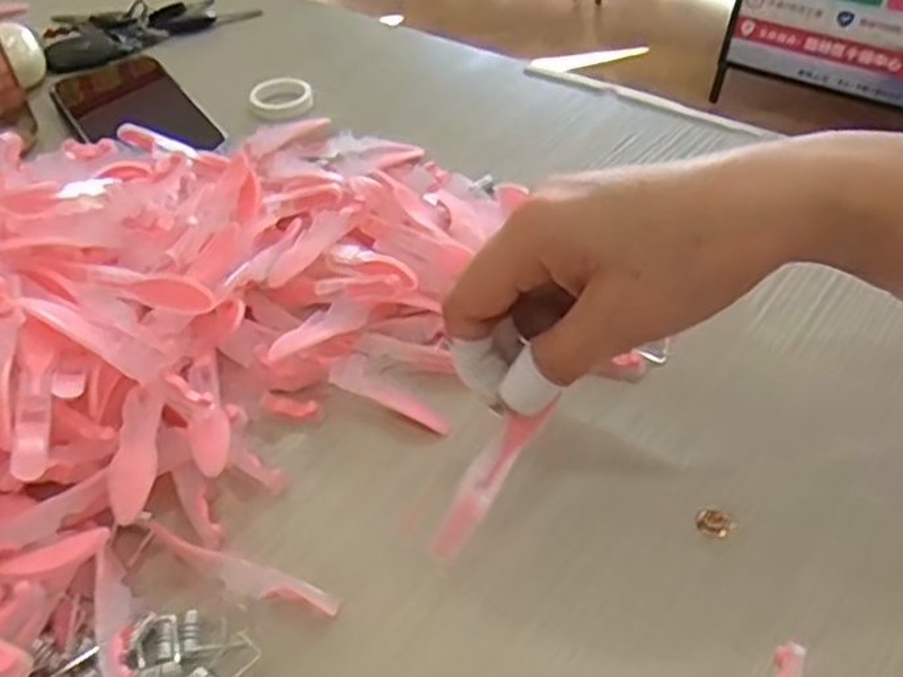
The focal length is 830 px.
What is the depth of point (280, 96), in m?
0.550
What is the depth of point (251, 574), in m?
0.290
